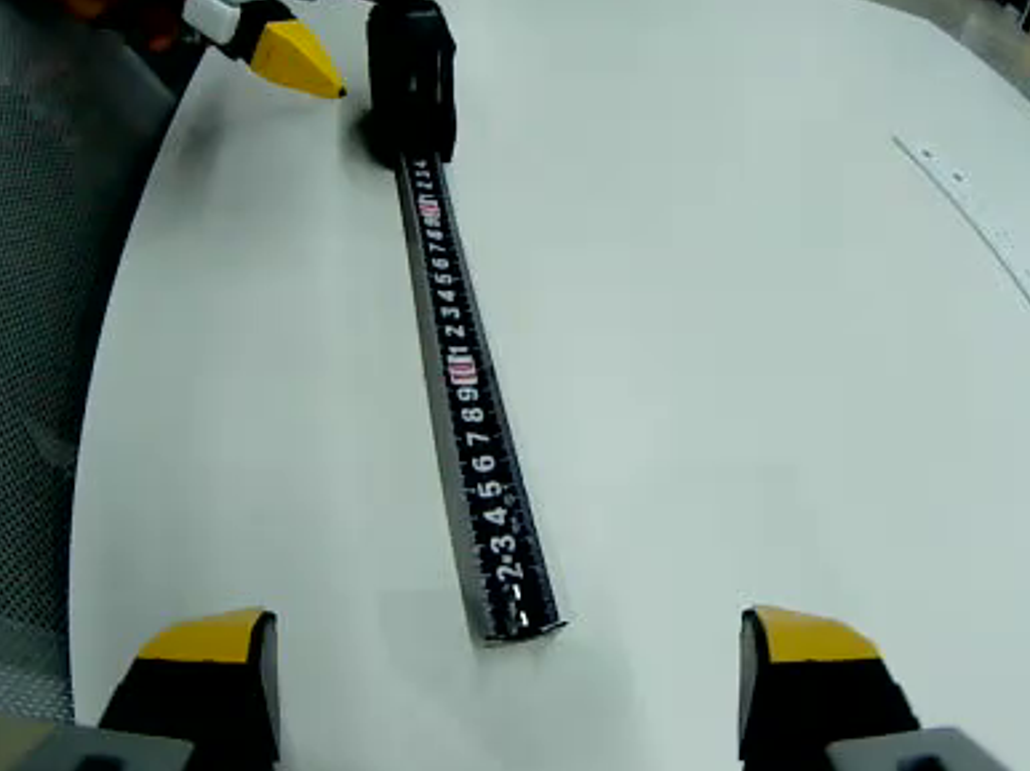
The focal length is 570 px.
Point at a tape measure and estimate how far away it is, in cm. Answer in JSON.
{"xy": [497, 553], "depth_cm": 17.3}
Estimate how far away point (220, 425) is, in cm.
21.0
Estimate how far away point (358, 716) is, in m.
0.15
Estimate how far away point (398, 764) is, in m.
0.14
